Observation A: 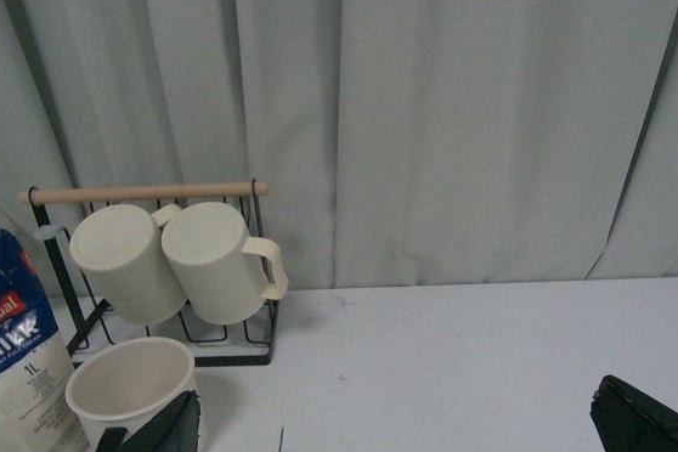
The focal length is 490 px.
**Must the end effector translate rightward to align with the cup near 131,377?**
no

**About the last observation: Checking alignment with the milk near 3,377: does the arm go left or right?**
Left, no doubt.

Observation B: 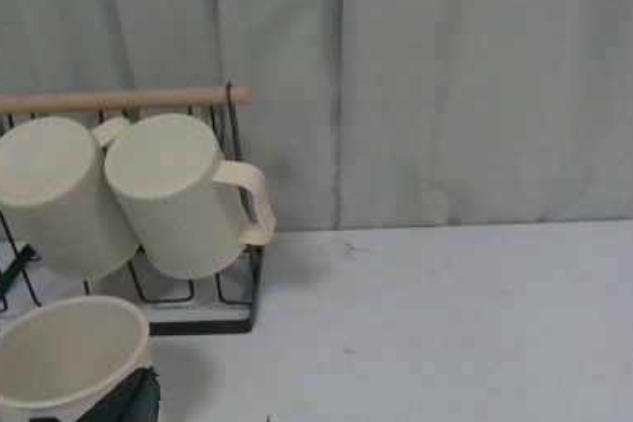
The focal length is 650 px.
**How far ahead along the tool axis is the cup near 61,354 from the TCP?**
Something like 24.5 centimeters.

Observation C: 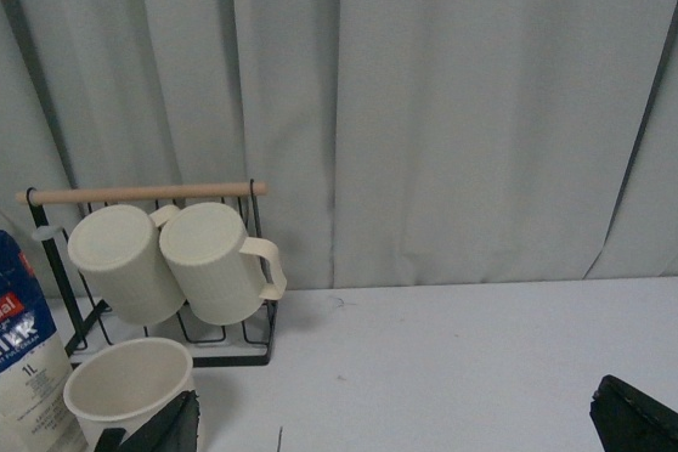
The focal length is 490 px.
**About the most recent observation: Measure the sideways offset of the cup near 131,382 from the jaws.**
18.9 centimeters left.

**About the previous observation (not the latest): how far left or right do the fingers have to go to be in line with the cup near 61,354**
19.2 centimeters left, approximately.

